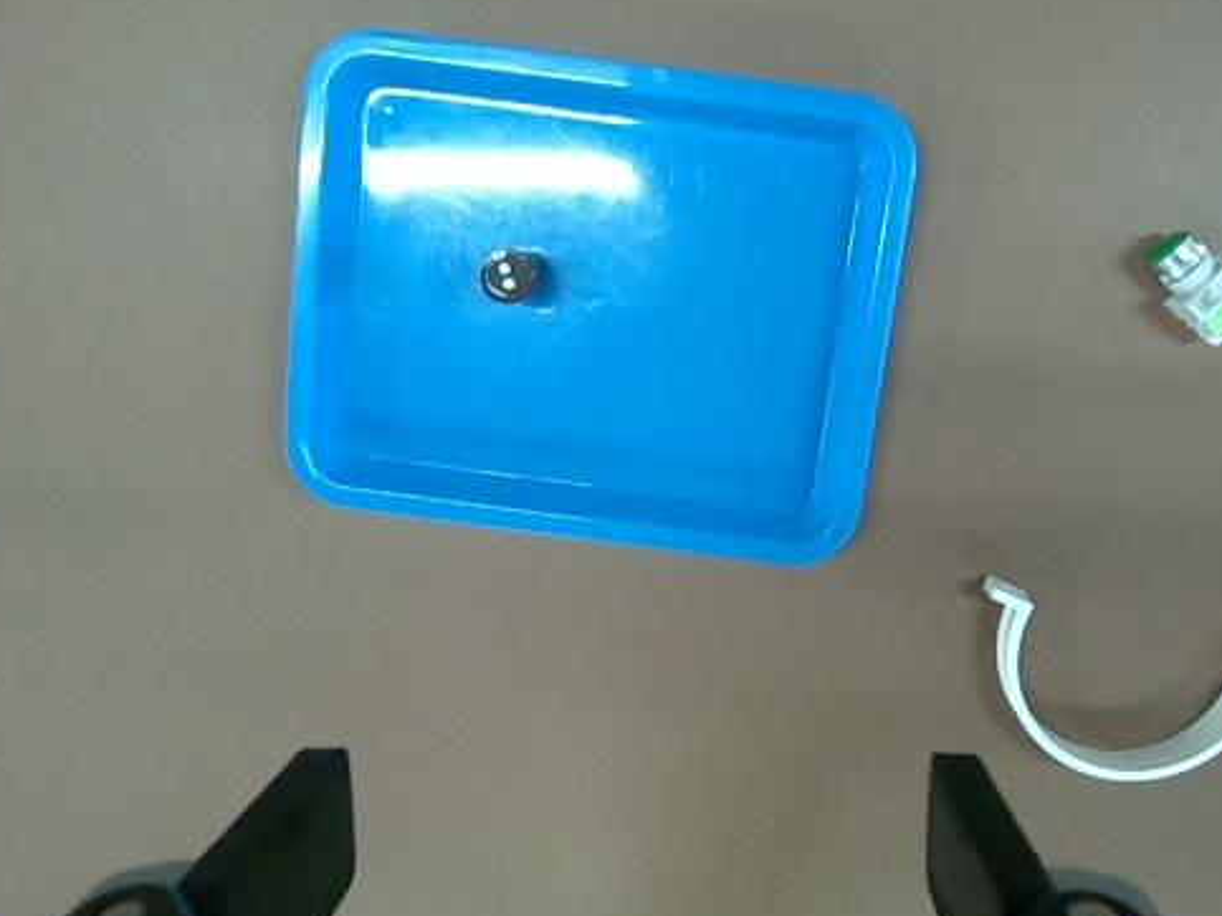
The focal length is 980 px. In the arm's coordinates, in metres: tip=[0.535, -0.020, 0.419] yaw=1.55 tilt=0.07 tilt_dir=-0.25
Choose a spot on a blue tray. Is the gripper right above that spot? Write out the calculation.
Blue tray: pixel (679, 396)
Spot straight below the gripper: (694, 435)
Offset right in the image ≈ -0.008 m
Offset up in the image ≈ 0.023 m
Image right, in the arm's axes = (cos(yaw), sin(yaw)) = (cos(1.55), sin(1.55)) = (0.021, 1.000)
Image up, in the arm's axes = (-sin(yaw), cos(yaw)) = (-1.000, 0.021)
Move = offset right × image right + offset up × image up = -0.008 × (0.021, 1.000) + 0.023 × (-1.000, 0.021) = (-0.023, -0.008) m
Target = tip + move = (0.535, -0.020) + (-0.023, -0.008) = (0.512, -0.028) m
Distance to move = √((-0.023)² + (-0.008)²) = 0.024 m
Lined up (within 0.02 m)? 0.024 ≥ 0.02, so no
